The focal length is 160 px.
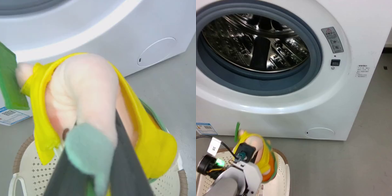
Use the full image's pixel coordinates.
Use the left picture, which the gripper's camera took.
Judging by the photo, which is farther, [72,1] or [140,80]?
[140,80]

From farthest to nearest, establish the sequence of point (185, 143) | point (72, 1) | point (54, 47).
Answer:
1. point (185, 143)
2. point (54, 47)
3. point (72, 1)

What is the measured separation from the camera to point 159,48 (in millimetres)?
404

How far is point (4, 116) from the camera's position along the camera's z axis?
1.541ft

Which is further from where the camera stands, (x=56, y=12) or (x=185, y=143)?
(x=185, y=143)

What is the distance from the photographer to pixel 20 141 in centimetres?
51.1

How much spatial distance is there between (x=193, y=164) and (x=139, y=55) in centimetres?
31.0

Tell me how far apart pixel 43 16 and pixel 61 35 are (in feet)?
0.15

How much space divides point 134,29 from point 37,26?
0.19m

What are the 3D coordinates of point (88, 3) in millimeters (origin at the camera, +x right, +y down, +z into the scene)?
(-16, -160, 258)

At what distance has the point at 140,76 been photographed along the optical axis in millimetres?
501

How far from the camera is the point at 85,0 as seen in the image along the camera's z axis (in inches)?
9.88

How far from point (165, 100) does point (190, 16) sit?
0.749 ft

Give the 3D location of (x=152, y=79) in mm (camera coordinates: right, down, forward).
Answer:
(171, -58, 491)

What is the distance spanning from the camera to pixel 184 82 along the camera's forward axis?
46.6 cm

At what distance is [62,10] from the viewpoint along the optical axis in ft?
0.84

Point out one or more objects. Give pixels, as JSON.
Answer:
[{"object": "toy", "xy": [87, 93]}]

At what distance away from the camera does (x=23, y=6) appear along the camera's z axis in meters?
0.23
